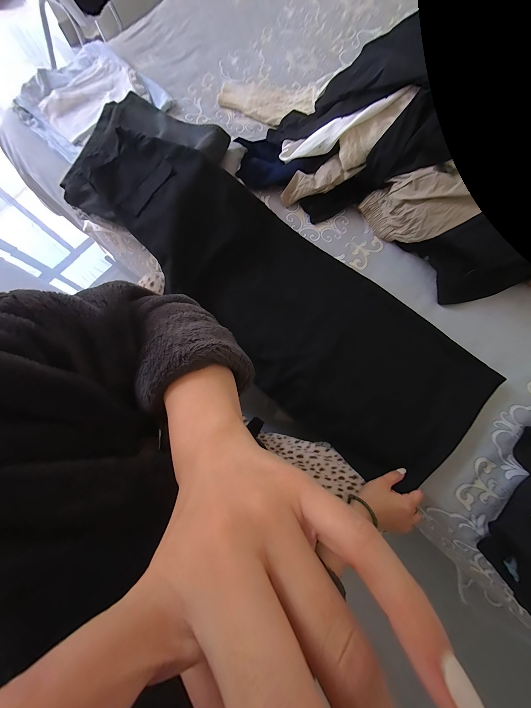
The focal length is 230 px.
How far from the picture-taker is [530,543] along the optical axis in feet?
1.20

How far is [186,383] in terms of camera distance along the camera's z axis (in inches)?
7.60

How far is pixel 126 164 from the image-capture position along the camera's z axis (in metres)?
0.51

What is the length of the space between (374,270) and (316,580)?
2.040 ft

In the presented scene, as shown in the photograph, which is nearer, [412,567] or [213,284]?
[213,284]

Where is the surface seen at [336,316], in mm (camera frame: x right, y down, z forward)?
(165, -88, 537)

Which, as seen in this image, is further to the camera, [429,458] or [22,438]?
[429,458]

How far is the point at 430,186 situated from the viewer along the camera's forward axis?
461 millimetres

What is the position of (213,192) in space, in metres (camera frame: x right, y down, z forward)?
(-0.114, -0.354, 0.507)

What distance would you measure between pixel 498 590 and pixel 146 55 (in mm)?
1670

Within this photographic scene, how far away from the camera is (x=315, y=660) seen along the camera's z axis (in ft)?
0.21

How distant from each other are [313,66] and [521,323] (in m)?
0.98

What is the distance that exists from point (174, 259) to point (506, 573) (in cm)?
86.0

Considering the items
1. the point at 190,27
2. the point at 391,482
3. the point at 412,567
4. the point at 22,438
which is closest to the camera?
the point at 22,438

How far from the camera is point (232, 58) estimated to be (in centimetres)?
73.1

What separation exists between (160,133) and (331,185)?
41.9 centimetres

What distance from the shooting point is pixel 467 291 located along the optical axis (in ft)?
1.71

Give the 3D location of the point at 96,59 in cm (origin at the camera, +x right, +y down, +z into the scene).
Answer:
(-49.8, -86.7, 68.3)

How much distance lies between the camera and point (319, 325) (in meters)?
0.54

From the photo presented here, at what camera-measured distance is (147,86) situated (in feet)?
2.25

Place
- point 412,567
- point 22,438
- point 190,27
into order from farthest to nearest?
point 412,567, point 190,27, point 22,438

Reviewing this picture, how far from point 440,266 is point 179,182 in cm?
62.1
